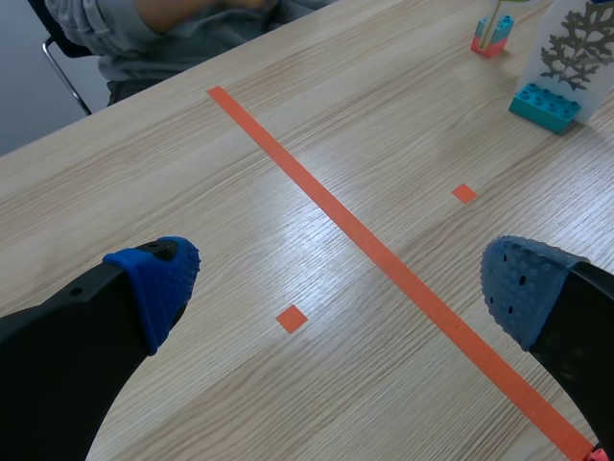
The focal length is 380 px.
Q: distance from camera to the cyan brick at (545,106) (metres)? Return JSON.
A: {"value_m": 0.418}
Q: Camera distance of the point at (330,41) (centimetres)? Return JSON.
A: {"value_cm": 54.7}
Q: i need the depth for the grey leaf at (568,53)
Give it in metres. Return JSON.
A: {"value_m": 0.387}
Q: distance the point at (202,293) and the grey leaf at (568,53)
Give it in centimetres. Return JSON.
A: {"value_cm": 44.1}
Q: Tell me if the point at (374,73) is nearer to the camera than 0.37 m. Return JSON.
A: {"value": false}
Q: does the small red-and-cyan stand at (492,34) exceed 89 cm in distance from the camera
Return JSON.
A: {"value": false}
